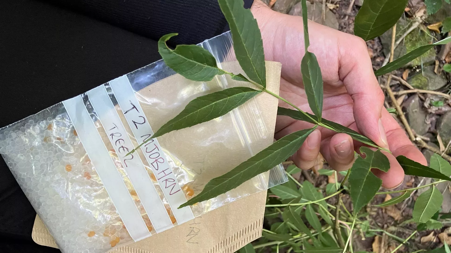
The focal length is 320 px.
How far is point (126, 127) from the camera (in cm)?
19.1
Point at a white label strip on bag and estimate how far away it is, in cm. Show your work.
Pixel: (151, 148)
Edge pixels: (117, 78), (186, 221)
Size in the image = √((186 − 117)² + (221 − 78)²) = 159 px
Physical size ≈ 9.5 cm
Distance from the camera = focal length × physical size / size in the image = 320 × 9.5 / 159 = 19.1 cm
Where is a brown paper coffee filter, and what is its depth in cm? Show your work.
Pixel: (210, 164)
Edge pixels: (165, 252), (268, 61)
Size in the image = √((268 − 165)² + (252 − 61)²) = 217 px
Physical size ≈ 13.1 cm
Distance from the camera = focal length × physical size / size in the image = 320 × 13.1 / 217 = 19.3 cm
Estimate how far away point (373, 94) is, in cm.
20.7
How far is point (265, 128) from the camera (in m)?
0.19
